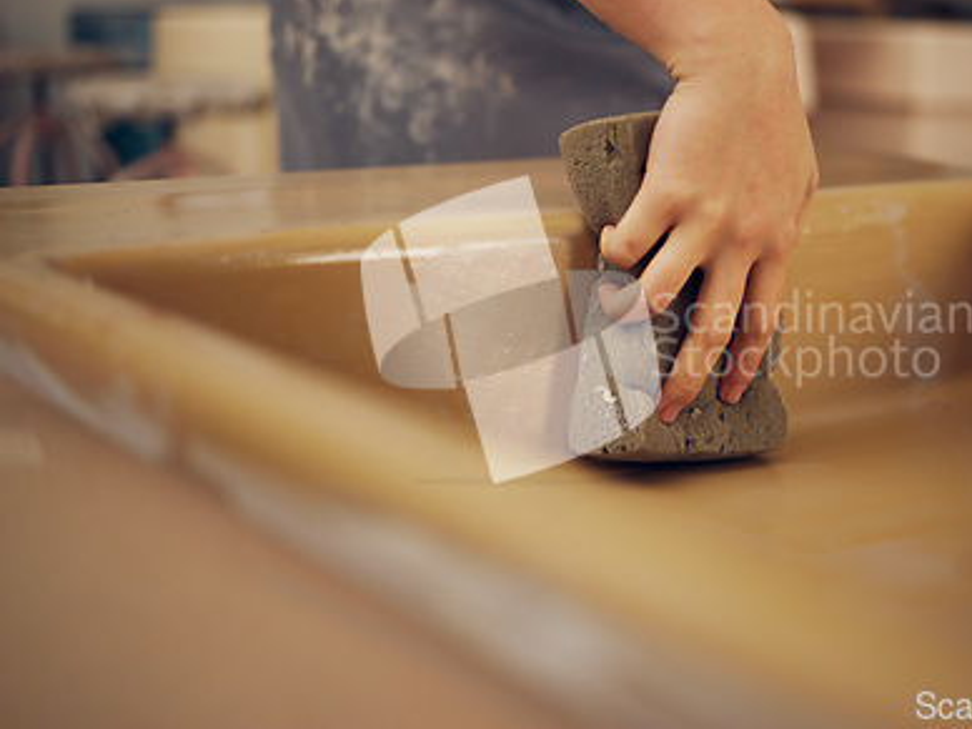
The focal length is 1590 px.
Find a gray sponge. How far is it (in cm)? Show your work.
Pixel: (705, 417)
Endpoints: (587, 124), (710, 457)
Apparent span = sqrt((710 - 587)**2 + (457 - 124)**2) = 355 px
Physical span ~ 15.5 cm
Distance = focal length * physical span / apparent span = 1590 * 15.5 / 355 = 69.4 cm
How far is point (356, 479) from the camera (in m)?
0.416
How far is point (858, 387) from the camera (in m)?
0.843
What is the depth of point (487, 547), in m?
0.399
